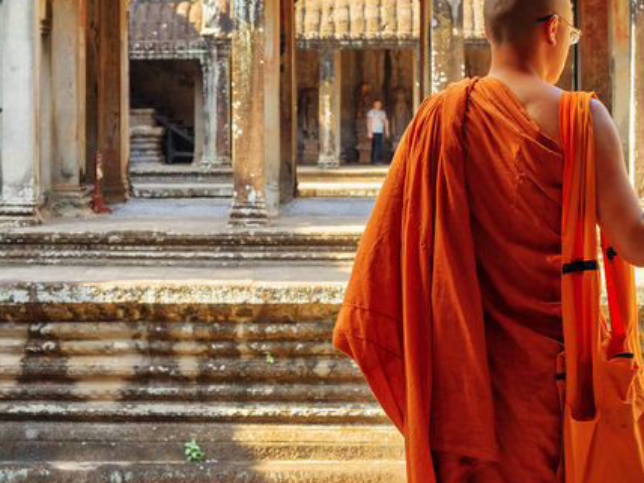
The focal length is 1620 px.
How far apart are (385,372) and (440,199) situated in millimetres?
329

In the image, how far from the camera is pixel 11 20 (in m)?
10.4

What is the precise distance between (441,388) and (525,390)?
146 mm

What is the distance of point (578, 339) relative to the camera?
9.26ft

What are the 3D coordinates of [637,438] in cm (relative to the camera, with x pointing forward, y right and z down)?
(277, 53, 33)

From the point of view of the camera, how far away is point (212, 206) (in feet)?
41.5

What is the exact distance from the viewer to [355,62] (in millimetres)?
29985

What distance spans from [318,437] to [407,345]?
419 cm

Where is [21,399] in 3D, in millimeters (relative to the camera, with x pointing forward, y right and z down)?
(7186, -1347, 709)

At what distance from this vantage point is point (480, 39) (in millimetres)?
24105

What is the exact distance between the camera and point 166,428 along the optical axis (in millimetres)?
7060

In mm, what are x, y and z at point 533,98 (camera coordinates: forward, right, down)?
(2950, 377, -255)

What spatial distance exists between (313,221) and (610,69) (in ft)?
8.01

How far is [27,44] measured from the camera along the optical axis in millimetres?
10425

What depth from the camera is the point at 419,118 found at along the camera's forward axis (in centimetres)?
300

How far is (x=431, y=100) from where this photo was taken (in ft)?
9.98

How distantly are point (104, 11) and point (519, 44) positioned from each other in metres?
10.6
